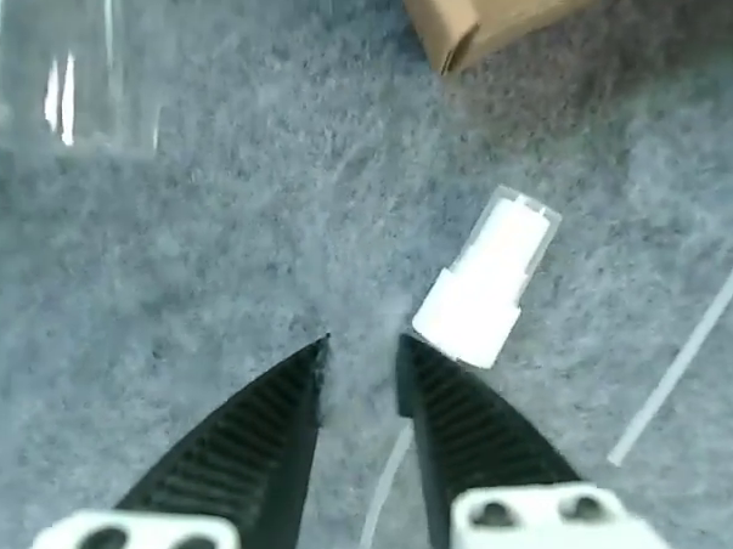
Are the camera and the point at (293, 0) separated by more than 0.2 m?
nope
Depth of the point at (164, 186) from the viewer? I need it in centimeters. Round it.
15 cm
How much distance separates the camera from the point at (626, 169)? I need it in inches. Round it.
5 in
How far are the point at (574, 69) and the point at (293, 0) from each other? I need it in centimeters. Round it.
7 cm
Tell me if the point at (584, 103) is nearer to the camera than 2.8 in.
nope
